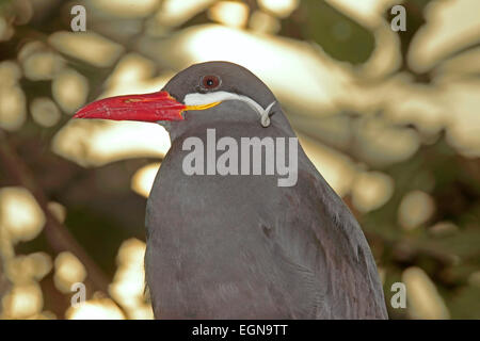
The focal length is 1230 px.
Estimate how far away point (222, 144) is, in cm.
51.1
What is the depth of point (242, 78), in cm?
51.9
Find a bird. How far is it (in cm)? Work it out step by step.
Location: (242, 208)
Opposite edges: (157, 93), (321, 319)
Span in the image = √((321 - 157)² + (319 - 93)²) = 279 px
Actual span ≈ 11.5 cm
Depth = focal length · actual span / span in the image = 1230 · 11.5 / 279 = 50.7 cm
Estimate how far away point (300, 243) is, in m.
0.511
